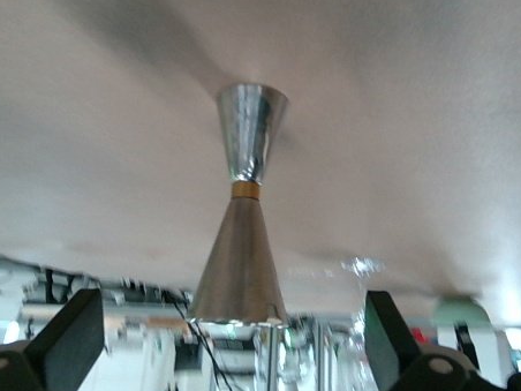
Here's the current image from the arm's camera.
<question>Still short of the jigger at <247, 211> after the jaws advance 9.2cm straight ahead? Answer in JSON.</question>
<answer>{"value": false}</answer>
<question>The gripper needs to line up with the jigger at <247, 211>; what side-to-side move does that take, in cm? Answer in JSON. Count right as positive.</question>
<answer>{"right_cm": 0.3}</answer>
